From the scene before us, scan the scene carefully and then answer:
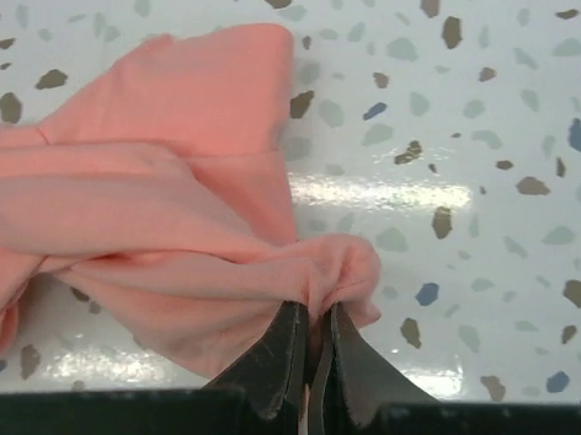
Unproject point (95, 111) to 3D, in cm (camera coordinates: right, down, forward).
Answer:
(-10.4, -5.7, 27.0)

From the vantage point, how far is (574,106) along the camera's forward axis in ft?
0.981

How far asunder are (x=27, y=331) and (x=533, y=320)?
31.2cm

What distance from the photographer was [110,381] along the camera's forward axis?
0.968 ft

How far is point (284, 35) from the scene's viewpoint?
0.877 feet

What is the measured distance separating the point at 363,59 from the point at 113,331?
227mm

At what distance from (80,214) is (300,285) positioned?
12.1cm

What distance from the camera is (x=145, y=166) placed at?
0.784 ft

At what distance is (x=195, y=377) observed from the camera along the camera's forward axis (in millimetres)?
291

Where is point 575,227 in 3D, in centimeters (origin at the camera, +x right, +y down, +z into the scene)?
(18.0, 0.6, 29.3)

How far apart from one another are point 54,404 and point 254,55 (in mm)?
251

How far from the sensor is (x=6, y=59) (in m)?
0.312

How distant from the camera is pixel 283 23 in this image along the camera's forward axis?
12.15 inches

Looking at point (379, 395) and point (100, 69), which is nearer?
point (379, 395)

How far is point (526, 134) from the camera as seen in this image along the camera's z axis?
0.299 m

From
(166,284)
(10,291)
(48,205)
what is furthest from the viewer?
(10,291)

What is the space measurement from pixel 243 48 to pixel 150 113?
6.0 cm

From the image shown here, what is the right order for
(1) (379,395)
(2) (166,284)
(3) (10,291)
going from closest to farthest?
(1) (379,395), (2) (166,284), (3) (10,291)

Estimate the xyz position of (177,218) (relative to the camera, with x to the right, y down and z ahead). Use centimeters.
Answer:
(-4.7, 0.1, 20.7)

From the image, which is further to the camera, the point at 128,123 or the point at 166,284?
the point at 128,123

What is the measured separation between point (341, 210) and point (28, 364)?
213mm

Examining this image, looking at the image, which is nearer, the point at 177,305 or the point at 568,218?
the point at 177,305

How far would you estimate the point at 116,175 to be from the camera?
0.239 m
